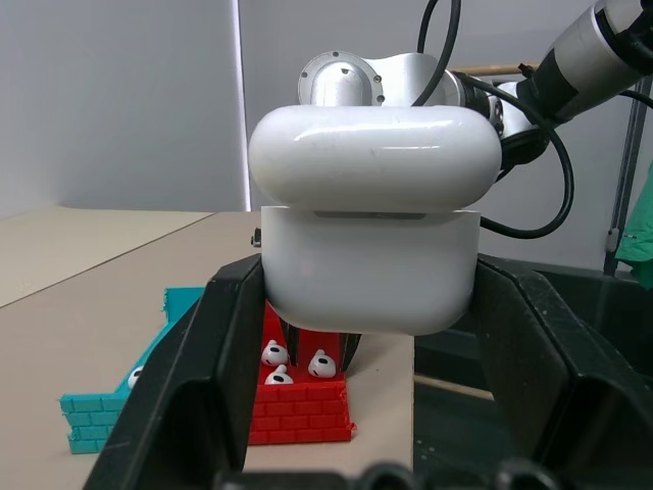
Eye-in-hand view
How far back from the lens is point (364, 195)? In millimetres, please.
78 millimetres
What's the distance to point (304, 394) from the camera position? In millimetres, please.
198 millimetres
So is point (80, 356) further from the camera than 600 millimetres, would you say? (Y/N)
N
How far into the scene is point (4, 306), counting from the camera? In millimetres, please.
373 millimetres
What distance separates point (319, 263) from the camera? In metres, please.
0.09 metres
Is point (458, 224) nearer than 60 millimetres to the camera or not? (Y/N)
N
